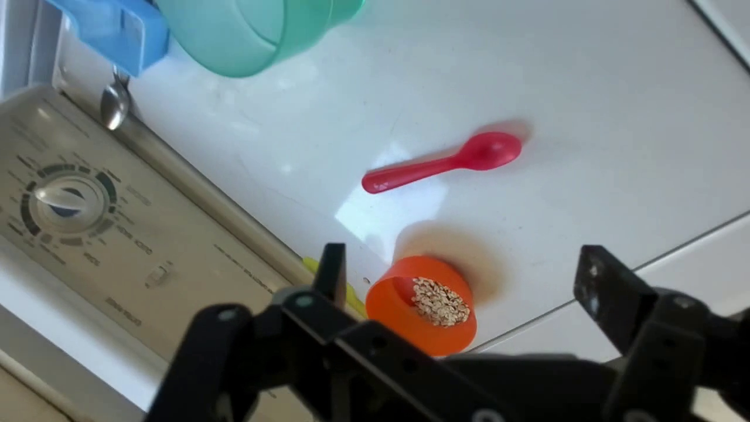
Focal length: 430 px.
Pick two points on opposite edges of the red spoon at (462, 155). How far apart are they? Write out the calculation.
True span ≈ 15.4 cm
Edges: (363, 177), (521, 143)
Apparent span = √((521 - 363)² + (177 - 143)²) = 162 px
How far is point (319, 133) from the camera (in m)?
0.43
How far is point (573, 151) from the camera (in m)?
0.35
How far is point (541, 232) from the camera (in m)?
0.40
